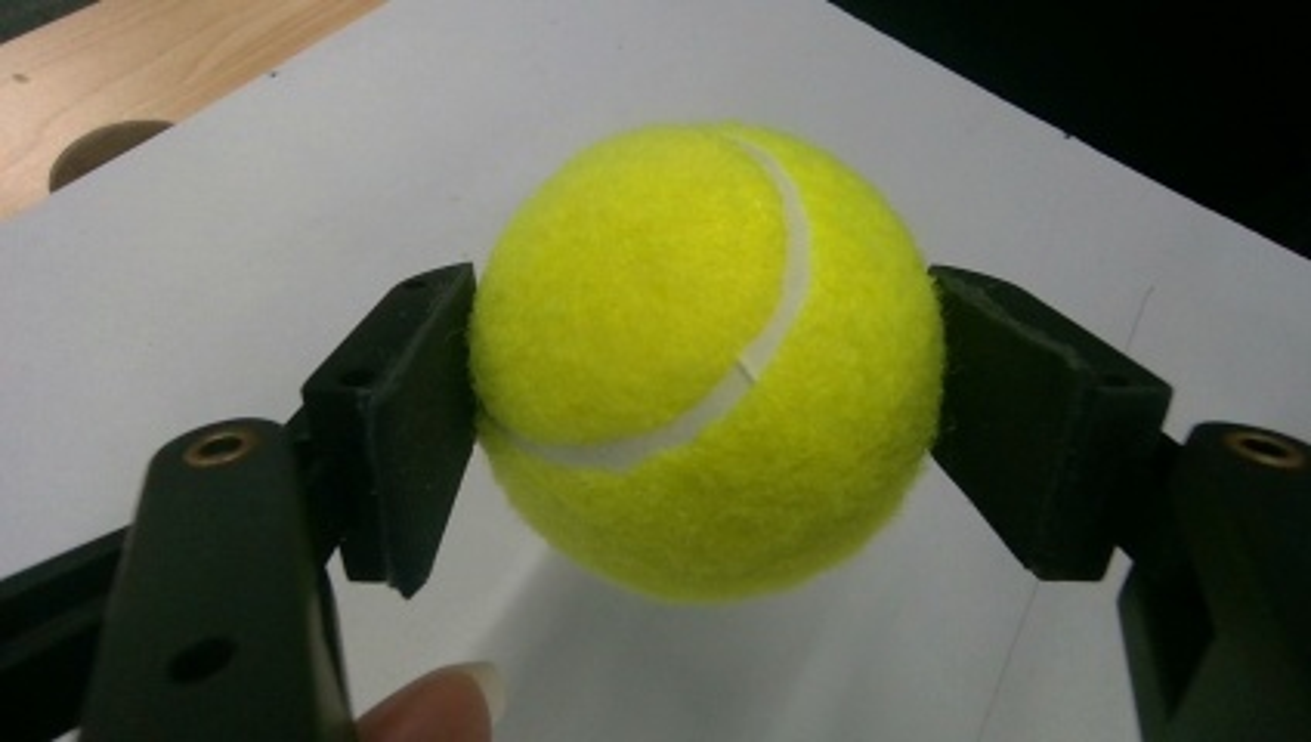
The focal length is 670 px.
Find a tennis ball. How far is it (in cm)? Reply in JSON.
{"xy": [706, 326], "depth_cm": 6.1}
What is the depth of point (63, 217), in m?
0.20
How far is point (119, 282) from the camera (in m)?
0.19
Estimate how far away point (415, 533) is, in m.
0.08
